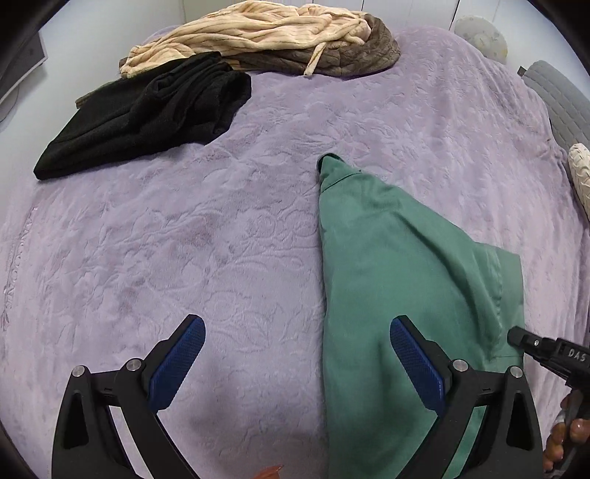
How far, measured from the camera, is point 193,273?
0.659 feet

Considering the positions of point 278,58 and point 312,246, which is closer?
point 312,246

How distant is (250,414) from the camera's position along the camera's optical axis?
0.519ft

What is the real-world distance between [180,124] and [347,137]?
24.7 centimetres

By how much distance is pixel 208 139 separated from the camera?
289mm

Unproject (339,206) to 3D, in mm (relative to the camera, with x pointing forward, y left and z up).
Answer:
(211, -42, 40)

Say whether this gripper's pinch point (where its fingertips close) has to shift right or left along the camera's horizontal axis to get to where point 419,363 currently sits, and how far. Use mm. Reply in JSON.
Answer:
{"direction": "right", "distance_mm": 53}

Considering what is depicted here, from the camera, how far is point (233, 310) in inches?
7.69

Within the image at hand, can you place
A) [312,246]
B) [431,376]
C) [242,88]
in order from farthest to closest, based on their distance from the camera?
[242,88] > [312,246] > [431,376]

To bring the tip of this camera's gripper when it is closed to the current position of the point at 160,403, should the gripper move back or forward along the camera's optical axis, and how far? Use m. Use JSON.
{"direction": "back", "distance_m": 0.072}

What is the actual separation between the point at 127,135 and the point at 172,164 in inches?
3.32

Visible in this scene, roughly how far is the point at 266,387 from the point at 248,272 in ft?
0.350

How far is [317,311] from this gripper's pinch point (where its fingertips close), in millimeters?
77

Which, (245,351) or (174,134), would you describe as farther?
(174,134)

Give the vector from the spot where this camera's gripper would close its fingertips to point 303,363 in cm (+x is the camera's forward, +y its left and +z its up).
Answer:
(4.8, -0.8, -6.3)

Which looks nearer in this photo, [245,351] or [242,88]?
[245,351]

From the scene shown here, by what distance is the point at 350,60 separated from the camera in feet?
1.161

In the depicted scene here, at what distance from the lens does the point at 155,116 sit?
23.4cm

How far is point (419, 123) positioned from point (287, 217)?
0.338 metres

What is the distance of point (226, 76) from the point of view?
0.273m

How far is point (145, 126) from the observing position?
232 mm

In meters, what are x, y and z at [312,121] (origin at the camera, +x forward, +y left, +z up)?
(0.325, -0.029, 0.203)

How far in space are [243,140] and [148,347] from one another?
11.22 inches

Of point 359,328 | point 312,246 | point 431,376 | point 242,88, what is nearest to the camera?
point 431,376

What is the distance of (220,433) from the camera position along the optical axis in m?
0.148

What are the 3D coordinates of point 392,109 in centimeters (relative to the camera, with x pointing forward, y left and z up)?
(35.3, -18.8, 26.8)

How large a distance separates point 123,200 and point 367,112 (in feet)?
1.371
